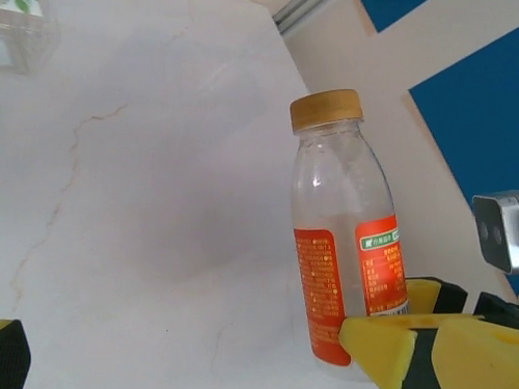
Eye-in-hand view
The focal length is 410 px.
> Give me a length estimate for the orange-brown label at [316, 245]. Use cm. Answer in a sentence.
The overall length of the orange-brown label at [316, 245] works out to 7.3cm.
